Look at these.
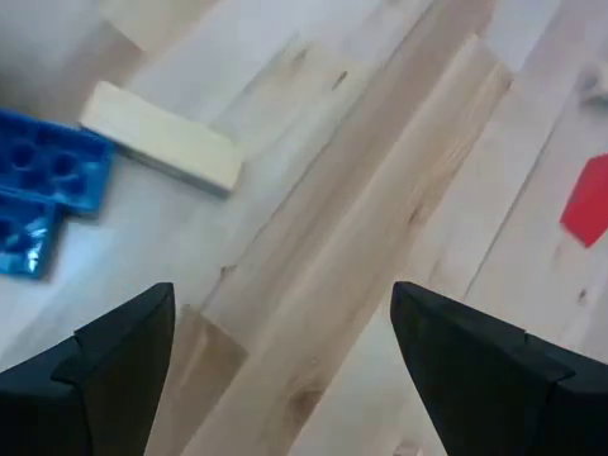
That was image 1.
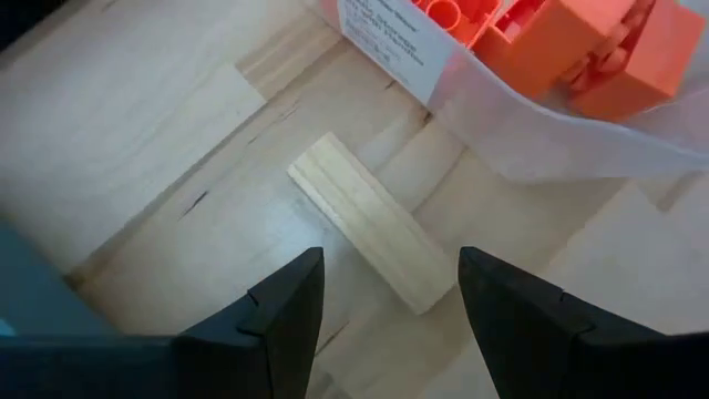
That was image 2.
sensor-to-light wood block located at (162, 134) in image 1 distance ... 191 millimetres.
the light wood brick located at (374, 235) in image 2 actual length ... 76 millimetres.
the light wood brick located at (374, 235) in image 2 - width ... 23 millimetres.
